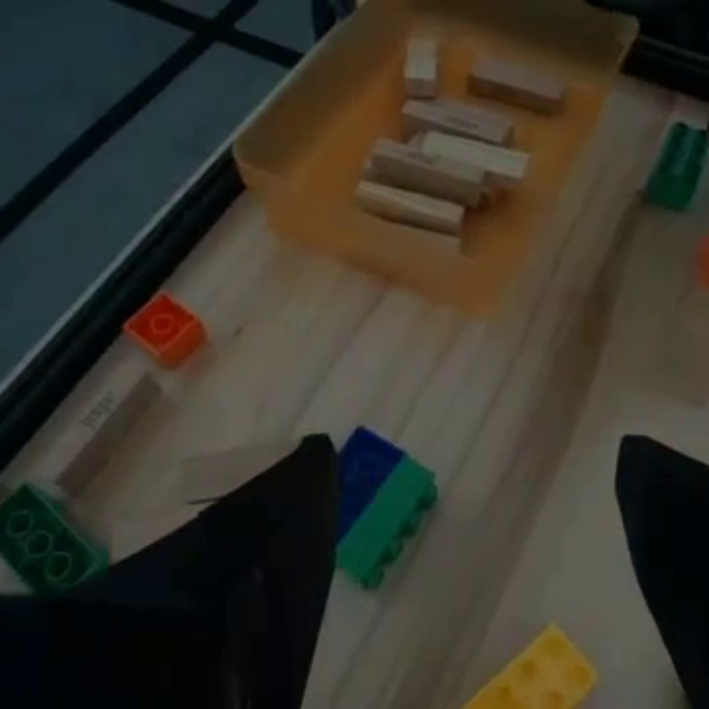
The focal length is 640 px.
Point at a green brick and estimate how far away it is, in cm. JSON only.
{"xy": [386, 524], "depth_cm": 31.1}
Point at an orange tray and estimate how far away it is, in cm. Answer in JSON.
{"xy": [302, 146], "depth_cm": 45.1}
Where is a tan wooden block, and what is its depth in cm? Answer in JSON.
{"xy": [509, 81], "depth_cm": 48.7}
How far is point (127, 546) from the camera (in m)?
0.335
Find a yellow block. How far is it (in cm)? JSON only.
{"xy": [548, 678], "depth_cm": 29.1}
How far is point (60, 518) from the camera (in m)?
0.319
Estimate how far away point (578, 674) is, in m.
0.292
